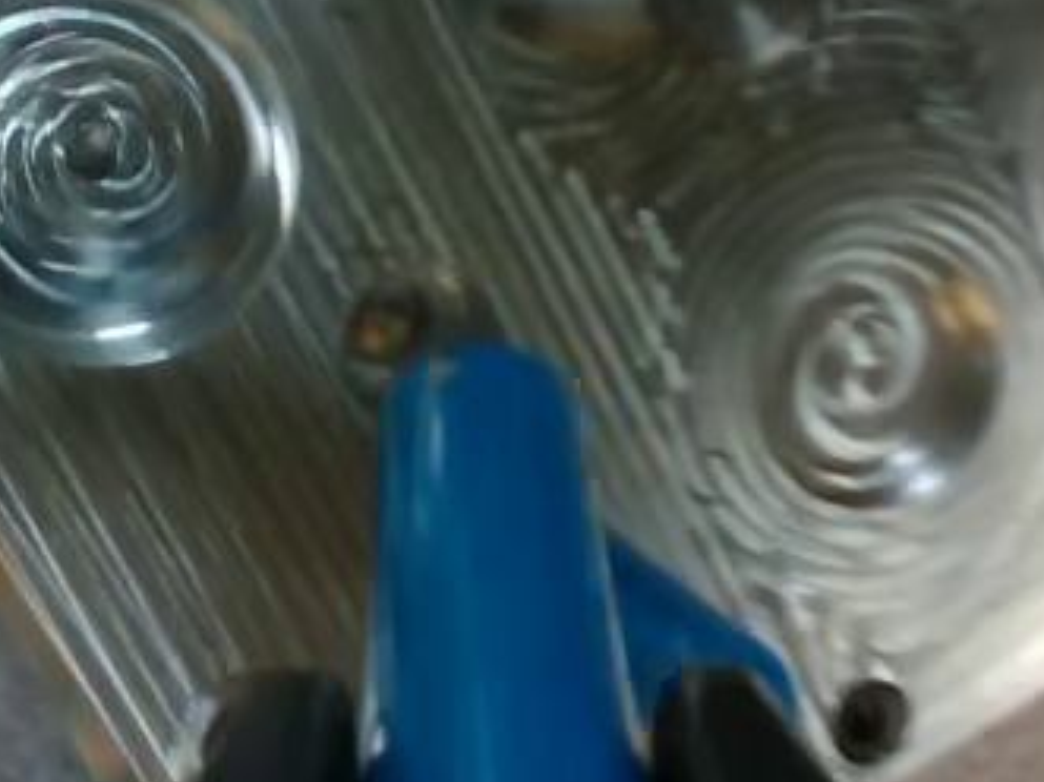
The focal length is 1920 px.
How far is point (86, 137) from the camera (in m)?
0.20
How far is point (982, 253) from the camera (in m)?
0.22
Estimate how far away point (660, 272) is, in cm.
21.4
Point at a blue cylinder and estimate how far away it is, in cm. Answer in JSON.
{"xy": [499, 748], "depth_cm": 9.8}
